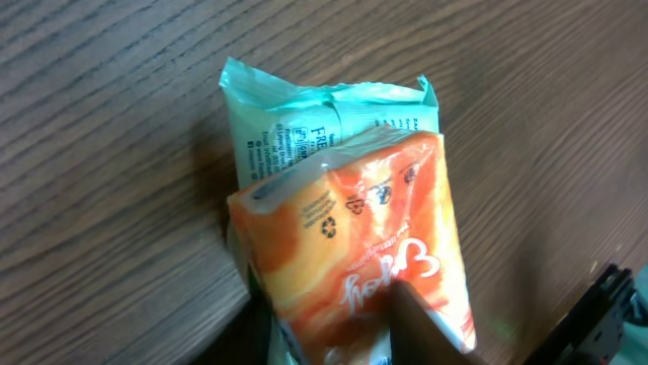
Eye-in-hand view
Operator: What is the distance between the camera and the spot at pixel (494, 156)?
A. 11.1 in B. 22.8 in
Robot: A
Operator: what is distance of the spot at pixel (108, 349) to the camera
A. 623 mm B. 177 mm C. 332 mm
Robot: B
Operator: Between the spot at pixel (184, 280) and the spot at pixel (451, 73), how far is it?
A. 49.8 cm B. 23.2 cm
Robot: B
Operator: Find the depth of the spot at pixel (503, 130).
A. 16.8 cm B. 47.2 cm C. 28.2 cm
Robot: C
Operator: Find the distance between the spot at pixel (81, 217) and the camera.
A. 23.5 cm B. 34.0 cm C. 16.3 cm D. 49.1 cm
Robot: C
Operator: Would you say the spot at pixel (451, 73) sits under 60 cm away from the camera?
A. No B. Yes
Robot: B
